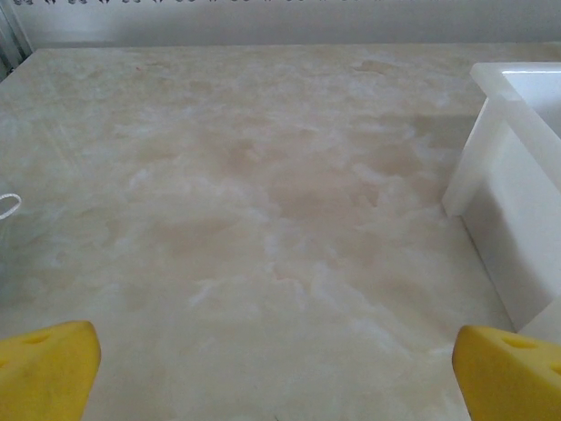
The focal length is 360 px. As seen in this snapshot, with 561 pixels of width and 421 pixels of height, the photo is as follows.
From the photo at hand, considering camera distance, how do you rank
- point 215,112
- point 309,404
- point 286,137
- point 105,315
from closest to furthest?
point 309,404 < point 105,315 < point 286,137 < point 215,112

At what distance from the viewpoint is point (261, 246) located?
202 millimetres

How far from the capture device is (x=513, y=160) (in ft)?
0.539

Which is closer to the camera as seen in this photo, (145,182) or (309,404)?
(309,404)

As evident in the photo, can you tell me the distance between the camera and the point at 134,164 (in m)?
0.253

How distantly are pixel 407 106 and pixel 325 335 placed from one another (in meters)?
0.217

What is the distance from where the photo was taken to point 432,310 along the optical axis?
17.6 centimetres

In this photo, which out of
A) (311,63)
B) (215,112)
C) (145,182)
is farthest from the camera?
(311,63)

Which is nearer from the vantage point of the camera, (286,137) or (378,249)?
(378,249)

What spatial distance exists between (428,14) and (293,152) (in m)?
0.268

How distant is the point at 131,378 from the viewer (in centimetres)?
15.3

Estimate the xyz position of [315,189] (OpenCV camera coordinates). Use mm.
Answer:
(23, -14, 234)

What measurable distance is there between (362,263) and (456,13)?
1.149 ft

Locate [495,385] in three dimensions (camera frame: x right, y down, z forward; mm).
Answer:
(47, 38, 78)

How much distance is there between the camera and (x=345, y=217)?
8.56 inches

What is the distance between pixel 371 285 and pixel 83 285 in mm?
151

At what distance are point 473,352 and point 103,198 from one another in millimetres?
220

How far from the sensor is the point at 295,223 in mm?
214

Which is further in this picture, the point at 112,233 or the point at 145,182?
the point at 145,182

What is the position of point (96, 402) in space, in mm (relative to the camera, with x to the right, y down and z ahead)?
(-77, 81, 146)

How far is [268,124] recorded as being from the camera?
0.940ft

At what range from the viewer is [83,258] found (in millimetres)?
197

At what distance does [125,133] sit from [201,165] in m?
0.077
